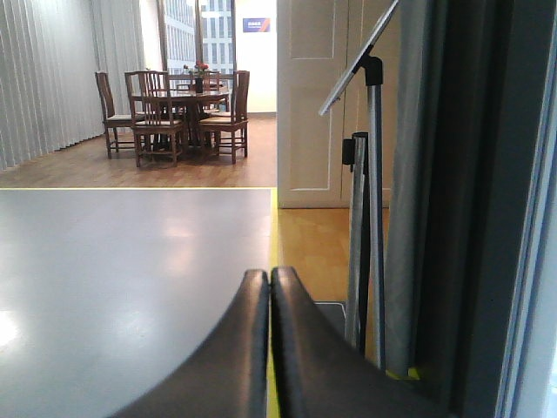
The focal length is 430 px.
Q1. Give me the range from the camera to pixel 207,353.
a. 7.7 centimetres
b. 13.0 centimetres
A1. a

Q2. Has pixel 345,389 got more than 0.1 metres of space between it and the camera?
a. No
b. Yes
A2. a

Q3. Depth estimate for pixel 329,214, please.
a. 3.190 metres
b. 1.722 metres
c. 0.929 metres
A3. a

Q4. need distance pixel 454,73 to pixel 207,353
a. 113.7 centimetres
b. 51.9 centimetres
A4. a

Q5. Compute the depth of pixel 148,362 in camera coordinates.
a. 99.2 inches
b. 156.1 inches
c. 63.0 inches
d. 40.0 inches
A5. c

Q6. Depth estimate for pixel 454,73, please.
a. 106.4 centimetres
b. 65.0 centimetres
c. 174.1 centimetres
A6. a

